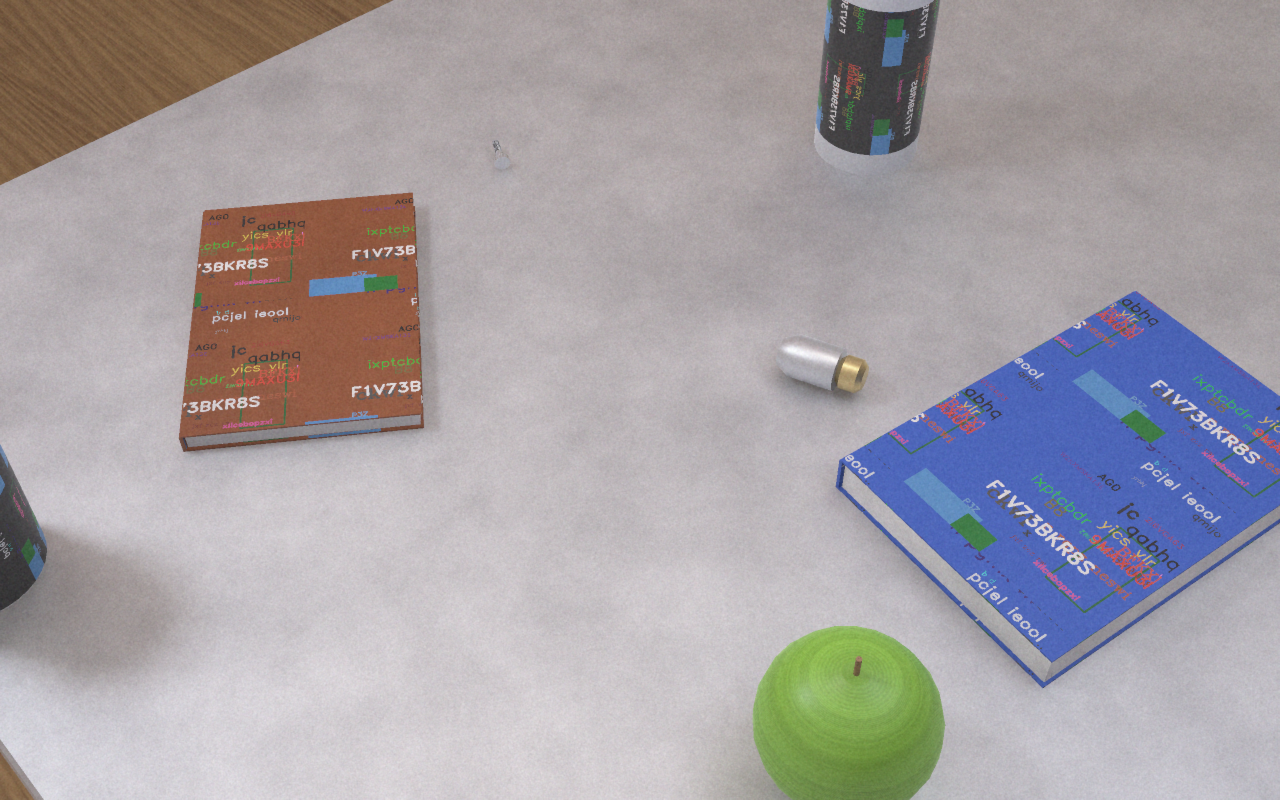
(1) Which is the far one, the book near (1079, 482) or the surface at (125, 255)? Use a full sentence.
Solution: Between the book near (1079, 482) and the surface at (125, 255), the more distant from the lens is the surface at (125, 255).
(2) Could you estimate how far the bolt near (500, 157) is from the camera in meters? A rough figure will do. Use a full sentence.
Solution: The bolt near (500, 157) is at a depth of 0.90 metres.
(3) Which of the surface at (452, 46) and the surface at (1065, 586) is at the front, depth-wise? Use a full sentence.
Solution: Between the surface at (452, 46) and the surface at (1065, 586), the one that comes first in depth is the surface at (1065, 586).
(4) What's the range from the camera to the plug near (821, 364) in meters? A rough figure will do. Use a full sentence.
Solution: The range from the camera to the plug near (821, 364) is 0.77 metres.
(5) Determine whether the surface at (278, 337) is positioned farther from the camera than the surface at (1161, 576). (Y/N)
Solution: Y
